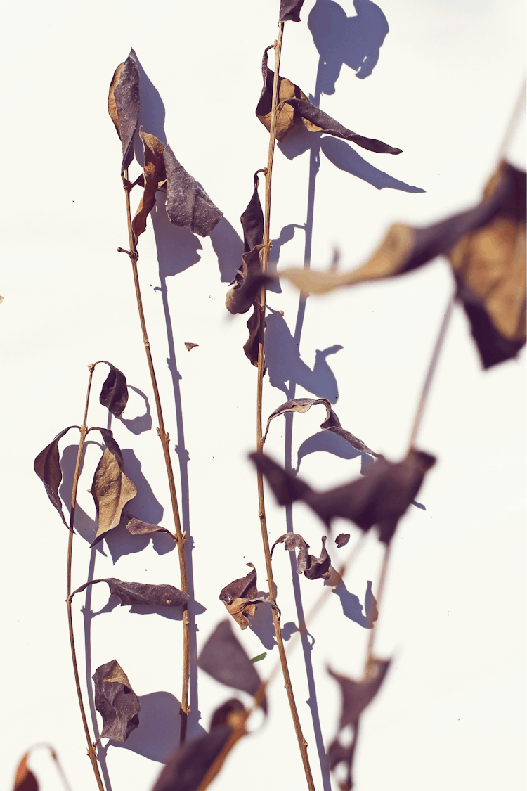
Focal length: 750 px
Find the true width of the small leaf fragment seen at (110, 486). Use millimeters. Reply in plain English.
Edge to edge, the small leaf fragment seen at (110, 486) spans 15 millimeters.
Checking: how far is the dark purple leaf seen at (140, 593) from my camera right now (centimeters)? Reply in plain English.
The depth of the dark purple leaf seen at (140, 593) is 24.8 centimeters.
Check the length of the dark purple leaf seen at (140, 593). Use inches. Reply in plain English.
In real life, the dark purple leaf seen at (140, 593) is about 1.5 inches long.
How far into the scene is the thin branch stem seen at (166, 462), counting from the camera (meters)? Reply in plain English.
Relative to the camera, the thin branch stem seen at (166, 462) sits at a depth of 0.255 meters.
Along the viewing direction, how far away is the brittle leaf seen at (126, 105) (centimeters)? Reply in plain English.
From the viewpoint of this photo, the brittle leaf seen at (126, 105) is 25.3 centimeters away.
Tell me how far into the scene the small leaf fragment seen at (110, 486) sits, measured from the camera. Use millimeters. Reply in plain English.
The estimated depth of the small leaf fragment seen at (110, 486) from the camera is 254 millimeters.
